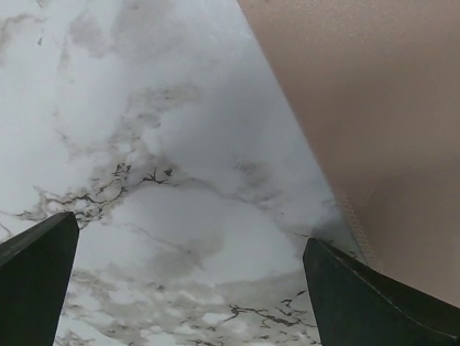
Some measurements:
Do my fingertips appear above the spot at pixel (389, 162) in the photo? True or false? False.
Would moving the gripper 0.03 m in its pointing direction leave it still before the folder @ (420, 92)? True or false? false
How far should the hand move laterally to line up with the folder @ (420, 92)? Estimate: 6.4 cm to the right.
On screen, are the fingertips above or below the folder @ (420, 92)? The fingertips appear below the folder @ (420, 92) in the image.
